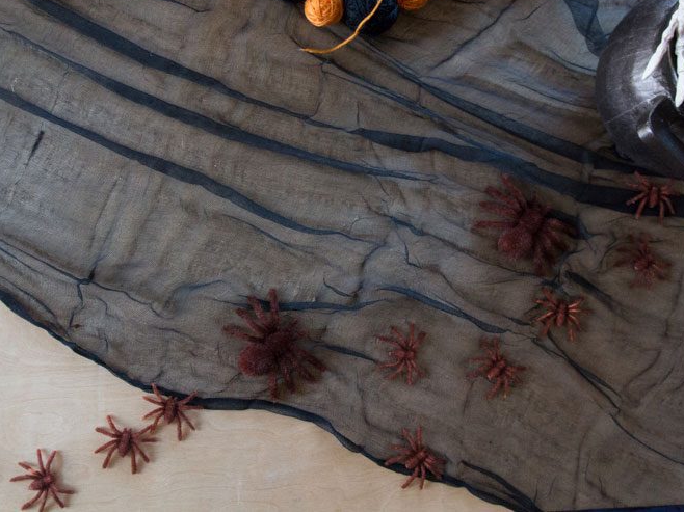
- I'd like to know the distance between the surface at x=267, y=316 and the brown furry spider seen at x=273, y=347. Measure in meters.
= 0.026
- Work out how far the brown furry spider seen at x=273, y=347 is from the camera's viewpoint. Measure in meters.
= 0.742
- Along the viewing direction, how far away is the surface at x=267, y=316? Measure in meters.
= 0.753
